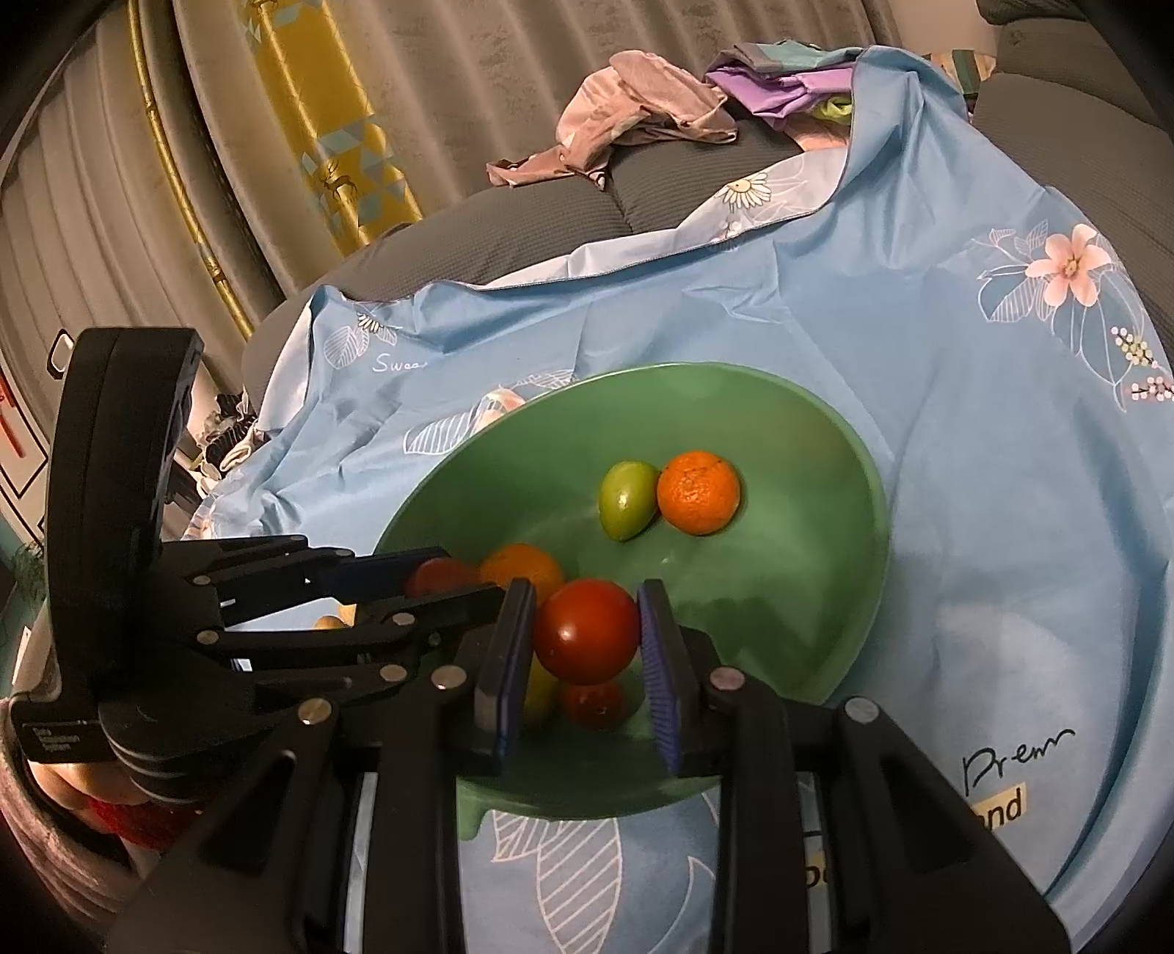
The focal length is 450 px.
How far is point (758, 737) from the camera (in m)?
0.060
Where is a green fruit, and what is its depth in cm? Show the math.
Position in the image: (629, 485)
Endpoints: (625, 539), (629, 461)
Size in pixels = √((629 − 625)² + (539 − 461)²) = 78 px
Actual size ≈ 4.2 cm
Distance from the camera = focal length × actual size / size in pixels = 450 × 4.2 / 78 = 24.2 cm
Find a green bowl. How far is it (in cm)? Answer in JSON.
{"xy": [784, 591], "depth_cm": 18.2}
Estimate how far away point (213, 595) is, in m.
0.107
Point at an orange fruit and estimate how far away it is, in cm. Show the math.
Position in the image: (698, 488)
Endpoints: (662, 471), (733, 514)
Size in pixels = √((733 − 662)² + (514 − 471)²) = 83 px
Actual size ≈ 4.1 cm
Distance from the camera = focal length × actual size / size in pixels = 450 × 4.1 / 83 = 22.2 cm
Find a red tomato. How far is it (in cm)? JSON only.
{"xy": [588, 627], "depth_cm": 10.5}
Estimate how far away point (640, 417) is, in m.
0.237
